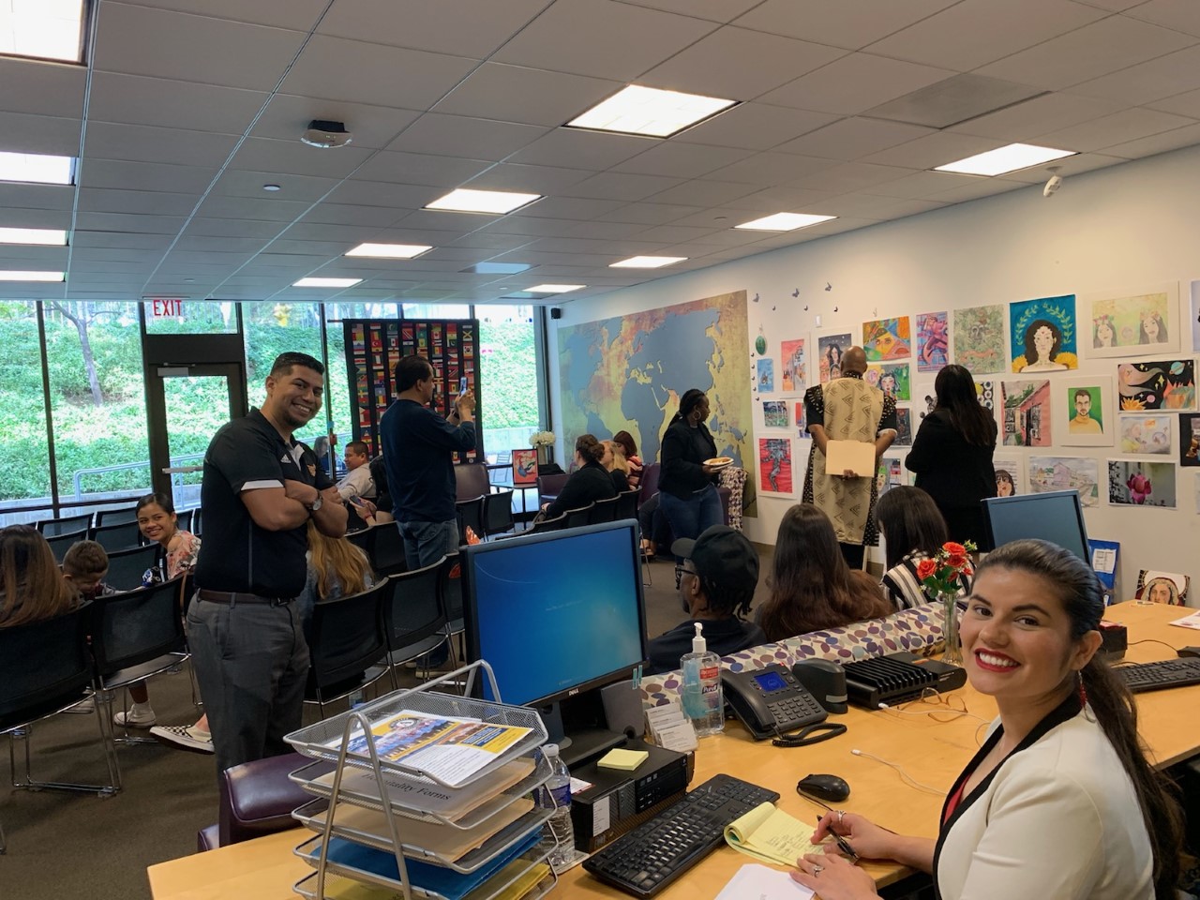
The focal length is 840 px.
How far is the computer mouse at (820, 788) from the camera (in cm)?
170.2
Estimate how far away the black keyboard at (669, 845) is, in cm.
153.5
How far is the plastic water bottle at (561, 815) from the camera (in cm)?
145.8
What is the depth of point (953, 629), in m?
2.557
